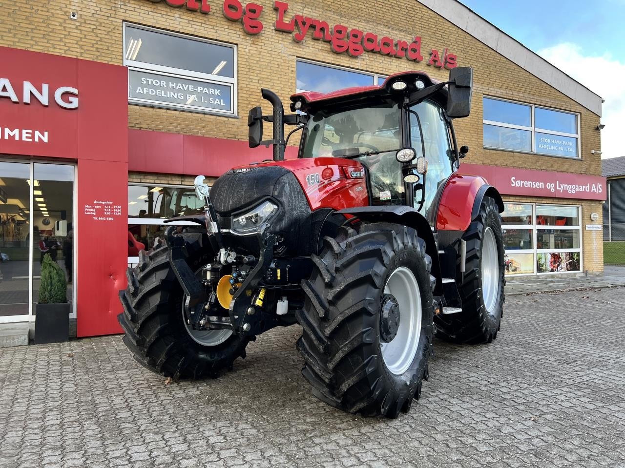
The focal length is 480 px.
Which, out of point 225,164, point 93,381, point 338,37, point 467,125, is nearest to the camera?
point 93,381

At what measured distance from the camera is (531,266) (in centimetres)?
1405

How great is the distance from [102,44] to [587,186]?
13767mm

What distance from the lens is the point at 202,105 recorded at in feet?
29.1

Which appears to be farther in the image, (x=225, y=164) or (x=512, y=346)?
(x=225, y=164)

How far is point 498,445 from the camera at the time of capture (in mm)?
2998

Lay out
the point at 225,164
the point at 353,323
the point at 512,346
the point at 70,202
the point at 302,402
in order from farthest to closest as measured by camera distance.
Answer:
the point at 225,164 → the point at 70,202 → the point at 512,346 → the point at 302,402 → the point at 353,323

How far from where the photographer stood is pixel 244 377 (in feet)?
14.8

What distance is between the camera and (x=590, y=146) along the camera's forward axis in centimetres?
1495

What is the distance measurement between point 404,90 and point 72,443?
3780 mm

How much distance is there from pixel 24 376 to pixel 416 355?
3860 mm

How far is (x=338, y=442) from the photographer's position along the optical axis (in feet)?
10.0

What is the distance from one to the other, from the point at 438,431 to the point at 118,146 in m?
5.69

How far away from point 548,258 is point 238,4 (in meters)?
11.3

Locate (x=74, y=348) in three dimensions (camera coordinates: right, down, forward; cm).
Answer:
(-299, 144, 602)

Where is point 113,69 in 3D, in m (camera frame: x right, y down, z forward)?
(-2.81, -2.33, 6.78)

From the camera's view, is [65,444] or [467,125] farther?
[467,125]

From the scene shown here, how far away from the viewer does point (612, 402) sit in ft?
12.4

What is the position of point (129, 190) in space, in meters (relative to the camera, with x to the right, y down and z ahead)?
(-3.07, -0.73, 8.05)

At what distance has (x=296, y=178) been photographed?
12.2 ft

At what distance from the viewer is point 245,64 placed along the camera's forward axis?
9.21 meters

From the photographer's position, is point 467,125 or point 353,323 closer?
point 353,323

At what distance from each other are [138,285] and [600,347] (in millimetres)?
5248
